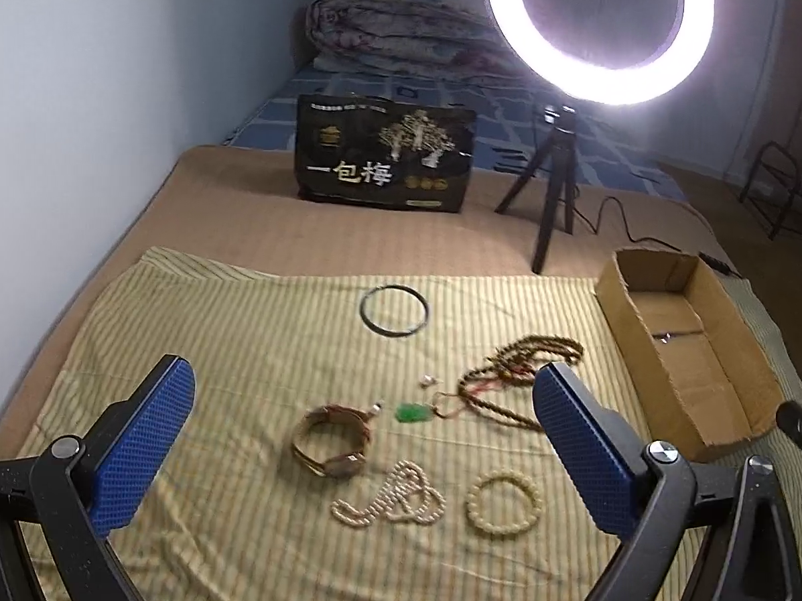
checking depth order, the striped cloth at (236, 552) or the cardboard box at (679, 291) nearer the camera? The striped cloth is nearer.
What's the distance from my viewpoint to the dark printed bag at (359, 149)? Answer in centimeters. 53.3 cm from the camera.
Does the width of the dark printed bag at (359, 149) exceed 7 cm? yes
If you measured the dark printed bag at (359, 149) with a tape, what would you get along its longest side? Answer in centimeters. Maybe 23.2 cm.
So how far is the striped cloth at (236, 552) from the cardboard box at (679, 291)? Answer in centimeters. Straight line: 58.3 cm.
